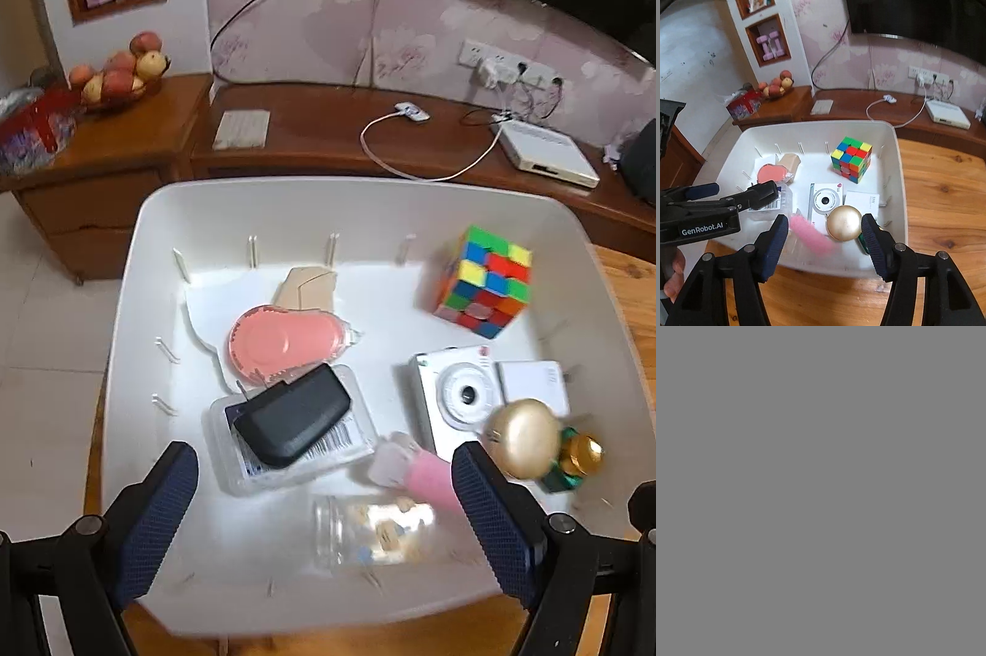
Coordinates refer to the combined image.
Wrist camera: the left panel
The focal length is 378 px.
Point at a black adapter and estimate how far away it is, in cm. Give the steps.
Location: (296, 413)
Edge pixels: (246, 443), (348, 391)
Apparent span = sqrt((348 - 246)^2 + (443 - 391)^2) = 114 px
Physical span: about 5.8 cm
Depth = focal length * physical span / apparent span = 378 * 5.8 / 114 = 19.2 cm
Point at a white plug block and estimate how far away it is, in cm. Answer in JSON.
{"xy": [531, 380], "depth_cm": 23.7}
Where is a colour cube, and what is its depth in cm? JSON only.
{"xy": [487, 282], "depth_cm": 23.5}
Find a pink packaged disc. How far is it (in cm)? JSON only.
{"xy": [282, 343], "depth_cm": 22.2}
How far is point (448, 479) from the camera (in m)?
0.195
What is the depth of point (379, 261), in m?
0.296
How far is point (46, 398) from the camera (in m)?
0.860
